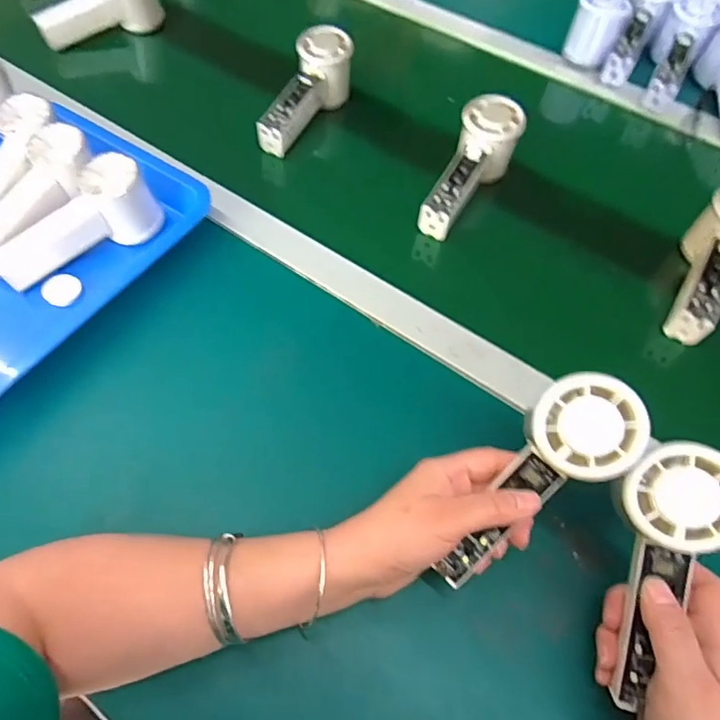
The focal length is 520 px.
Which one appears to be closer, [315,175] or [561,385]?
[561,385]

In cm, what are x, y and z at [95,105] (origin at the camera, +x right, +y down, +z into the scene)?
(-36.9, -34.8, 72.9)

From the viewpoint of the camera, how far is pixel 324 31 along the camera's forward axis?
0.605 meters

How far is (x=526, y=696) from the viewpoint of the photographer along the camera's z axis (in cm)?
31.8

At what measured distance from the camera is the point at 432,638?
332 millimetres

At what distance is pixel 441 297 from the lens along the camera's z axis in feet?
2.063

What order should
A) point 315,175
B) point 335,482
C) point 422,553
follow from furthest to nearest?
1. point 315,175
2. point 335,482
3. point 422,553

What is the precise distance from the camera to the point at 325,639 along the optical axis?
1.049 ft

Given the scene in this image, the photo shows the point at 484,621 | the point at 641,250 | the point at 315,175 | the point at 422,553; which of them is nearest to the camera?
the point at 422,553

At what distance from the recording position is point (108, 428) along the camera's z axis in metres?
0.420

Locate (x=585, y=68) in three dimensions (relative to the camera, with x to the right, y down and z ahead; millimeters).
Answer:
(271, -350, 708)

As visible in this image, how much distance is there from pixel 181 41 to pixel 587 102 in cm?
55.0

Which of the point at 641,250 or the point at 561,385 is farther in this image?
the point at 641,250

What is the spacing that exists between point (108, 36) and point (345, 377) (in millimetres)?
580

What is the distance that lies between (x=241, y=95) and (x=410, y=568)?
77.1cm

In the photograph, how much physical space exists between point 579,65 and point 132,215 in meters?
0.578

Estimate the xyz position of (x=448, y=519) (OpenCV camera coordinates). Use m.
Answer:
(0.051, 0.094, 0.302)

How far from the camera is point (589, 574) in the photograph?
357mm

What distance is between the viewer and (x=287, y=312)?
47.7 centimetres

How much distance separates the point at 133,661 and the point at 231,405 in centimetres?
22.9

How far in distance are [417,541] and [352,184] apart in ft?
1.679

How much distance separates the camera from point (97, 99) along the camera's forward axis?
728 mm

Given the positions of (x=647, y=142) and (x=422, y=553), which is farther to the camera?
(x=647, y=142)
